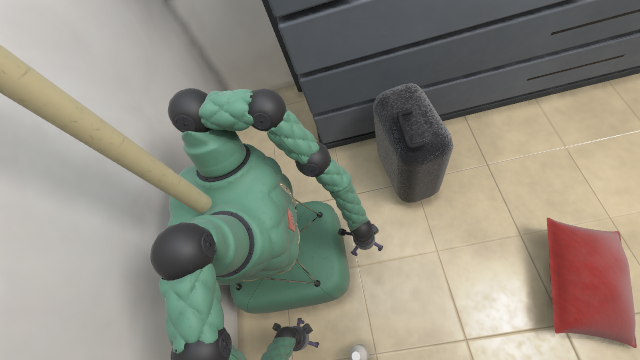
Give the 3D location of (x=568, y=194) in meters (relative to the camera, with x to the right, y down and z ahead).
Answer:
(1.112, 0.065, 1.365)

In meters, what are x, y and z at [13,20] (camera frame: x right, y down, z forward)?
(-0.721, -0.375, 0.717)

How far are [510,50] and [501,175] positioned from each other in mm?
559

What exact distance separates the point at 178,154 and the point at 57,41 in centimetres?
53.3

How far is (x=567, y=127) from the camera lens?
1500 mm

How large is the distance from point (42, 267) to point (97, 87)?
54.3cm

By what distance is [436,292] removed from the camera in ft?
4.286

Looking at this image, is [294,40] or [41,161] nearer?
[41,161]

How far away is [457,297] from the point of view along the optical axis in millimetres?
1281

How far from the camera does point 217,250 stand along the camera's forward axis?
62.8 cm

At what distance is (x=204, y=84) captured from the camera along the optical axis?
1.670 m

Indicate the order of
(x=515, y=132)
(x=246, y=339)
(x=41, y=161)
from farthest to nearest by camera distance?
1. (x=515, y=132)
2. (x=246, y=339)
3. (x=41, y=161)

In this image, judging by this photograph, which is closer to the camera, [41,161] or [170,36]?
[41,161]

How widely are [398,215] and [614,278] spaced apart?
2.581ft

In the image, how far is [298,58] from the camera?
3.818ft

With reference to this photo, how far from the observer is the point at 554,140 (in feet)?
4.873

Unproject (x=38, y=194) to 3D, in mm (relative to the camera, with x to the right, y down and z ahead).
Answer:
(-630, 32, 683)

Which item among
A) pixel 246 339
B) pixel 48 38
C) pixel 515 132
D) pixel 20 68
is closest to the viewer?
pixel 20 68

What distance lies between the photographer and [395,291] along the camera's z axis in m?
1.343

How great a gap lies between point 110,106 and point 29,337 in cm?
65.1

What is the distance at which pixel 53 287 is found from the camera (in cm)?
66.9

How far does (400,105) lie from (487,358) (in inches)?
40.53

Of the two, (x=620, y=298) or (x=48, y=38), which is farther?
(x=620, y=298)
